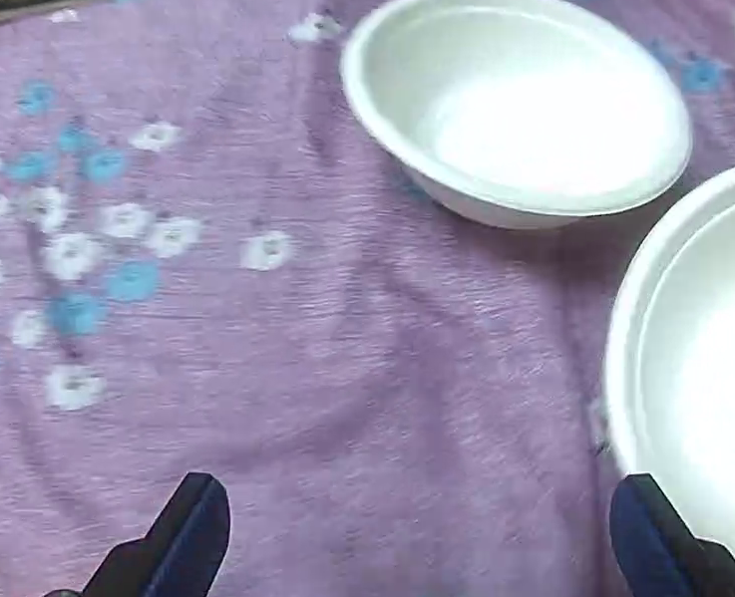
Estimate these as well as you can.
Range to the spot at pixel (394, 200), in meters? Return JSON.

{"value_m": 0.238}

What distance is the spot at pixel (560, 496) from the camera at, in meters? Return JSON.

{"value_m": 0.185}

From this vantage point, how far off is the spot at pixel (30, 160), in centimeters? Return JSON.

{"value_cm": 25.0}

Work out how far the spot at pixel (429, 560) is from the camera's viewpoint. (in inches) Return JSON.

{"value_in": 6.9}

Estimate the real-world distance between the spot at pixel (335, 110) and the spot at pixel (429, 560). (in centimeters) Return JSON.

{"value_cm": 18.6}

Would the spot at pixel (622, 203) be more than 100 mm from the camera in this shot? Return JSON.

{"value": true}

